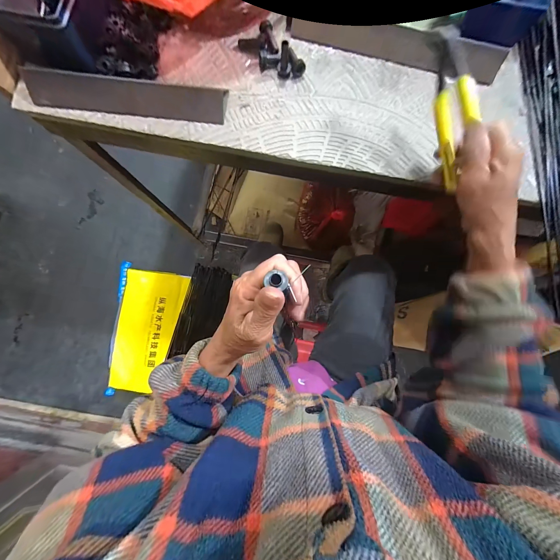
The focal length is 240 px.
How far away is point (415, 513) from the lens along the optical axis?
18.2 centimetres

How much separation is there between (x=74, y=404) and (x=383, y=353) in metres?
1.257

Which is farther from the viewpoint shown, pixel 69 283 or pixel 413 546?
pixel 69 283

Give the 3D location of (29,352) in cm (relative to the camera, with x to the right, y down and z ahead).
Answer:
(-115.5, 33.5, 111.7)

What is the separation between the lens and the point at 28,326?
1.120 meters

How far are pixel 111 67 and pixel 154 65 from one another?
5.1cm

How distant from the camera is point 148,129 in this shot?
0.313 m

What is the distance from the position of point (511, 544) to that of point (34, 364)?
5.215 ft

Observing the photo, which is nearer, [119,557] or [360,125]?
[119,557]

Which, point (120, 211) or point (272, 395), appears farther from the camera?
point (120, 211)

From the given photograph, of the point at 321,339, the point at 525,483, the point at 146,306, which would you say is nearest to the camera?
the point at 525,483

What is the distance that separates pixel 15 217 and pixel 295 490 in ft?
5.462

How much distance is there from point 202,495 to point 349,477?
0.114 m

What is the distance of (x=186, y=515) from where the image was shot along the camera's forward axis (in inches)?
6.74

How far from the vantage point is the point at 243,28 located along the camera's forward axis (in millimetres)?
334

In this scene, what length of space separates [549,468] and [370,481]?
0.132 meters

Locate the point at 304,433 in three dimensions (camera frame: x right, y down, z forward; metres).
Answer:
(0.023, 0.145, 0.229)

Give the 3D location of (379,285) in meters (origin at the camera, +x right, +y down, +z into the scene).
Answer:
(0.193, 0.012, 0.470)

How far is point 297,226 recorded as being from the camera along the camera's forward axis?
1.014 metres

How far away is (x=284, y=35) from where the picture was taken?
340mm

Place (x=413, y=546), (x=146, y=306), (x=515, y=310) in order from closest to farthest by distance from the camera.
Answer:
(x=413, y=546)
(x=515, y=310)
(x=146, y=306)

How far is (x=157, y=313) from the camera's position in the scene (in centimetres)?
106.0

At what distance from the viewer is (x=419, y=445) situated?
23.7cm
